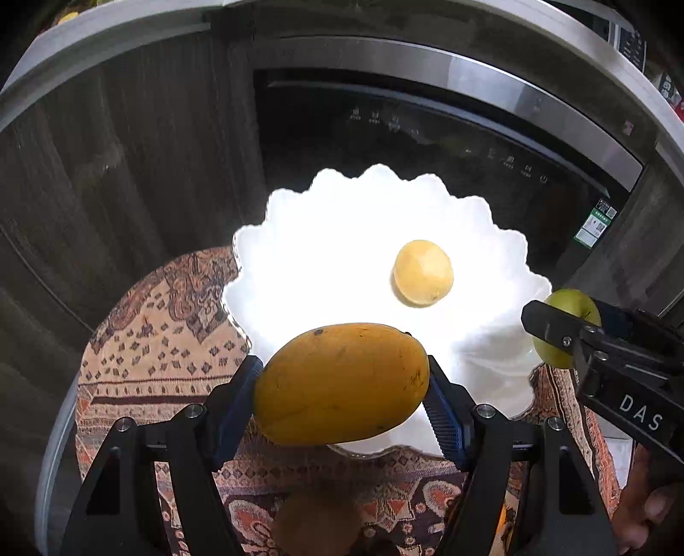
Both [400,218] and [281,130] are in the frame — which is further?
[281,130]

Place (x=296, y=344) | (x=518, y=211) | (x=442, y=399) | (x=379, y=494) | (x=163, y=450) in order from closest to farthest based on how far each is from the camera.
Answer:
(x=163, y=450), (x=442, y=399), (x=296, y=344), (x=379, y=494), (x=518, y=211)

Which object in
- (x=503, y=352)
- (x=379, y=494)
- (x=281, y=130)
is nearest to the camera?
(x=379, y=494)

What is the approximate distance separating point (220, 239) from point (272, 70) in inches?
12.75

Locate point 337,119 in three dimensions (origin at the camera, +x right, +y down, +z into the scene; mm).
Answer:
(-1, -244, 319)

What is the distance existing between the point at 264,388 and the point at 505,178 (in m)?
0.37

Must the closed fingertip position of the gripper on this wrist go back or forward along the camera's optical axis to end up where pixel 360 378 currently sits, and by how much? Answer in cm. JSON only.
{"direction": "back", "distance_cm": 4.5}

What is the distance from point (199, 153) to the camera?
33.2 cm

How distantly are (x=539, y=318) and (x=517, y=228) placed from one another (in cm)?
29.5

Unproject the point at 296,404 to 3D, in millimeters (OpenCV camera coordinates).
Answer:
(-15, 41, 87)

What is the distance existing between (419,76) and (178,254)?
17.37 inches

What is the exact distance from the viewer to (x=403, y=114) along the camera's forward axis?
11.01 inches

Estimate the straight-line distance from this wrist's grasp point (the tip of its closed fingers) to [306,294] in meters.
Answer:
0.11

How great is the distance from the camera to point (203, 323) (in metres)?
0.23

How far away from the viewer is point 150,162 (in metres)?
0.26

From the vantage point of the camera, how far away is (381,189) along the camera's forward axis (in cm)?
27.5

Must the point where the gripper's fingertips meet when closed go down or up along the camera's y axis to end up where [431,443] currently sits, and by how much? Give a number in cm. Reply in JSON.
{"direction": "down", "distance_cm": 6.0}

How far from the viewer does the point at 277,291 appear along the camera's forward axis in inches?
8.46

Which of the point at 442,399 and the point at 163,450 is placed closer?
the point at 163,450

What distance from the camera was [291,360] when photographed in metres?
0.09

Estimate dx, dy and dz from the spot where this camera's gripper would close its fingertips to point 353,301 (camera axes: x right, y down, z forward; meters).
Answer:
(0.014, -0.025, 0.114)

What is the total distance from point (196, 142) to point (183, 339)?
0.30m

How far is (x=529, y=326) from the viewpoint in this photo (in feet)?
0.39

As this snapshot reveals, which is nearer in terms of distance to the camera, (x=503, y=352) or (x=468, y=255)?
(x=503, y=352)

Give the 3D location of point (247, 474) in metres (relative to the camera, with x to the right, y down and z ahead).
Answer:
(-0.071, 0.143, 0.160)

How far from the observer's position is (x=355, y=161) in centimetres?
36.7
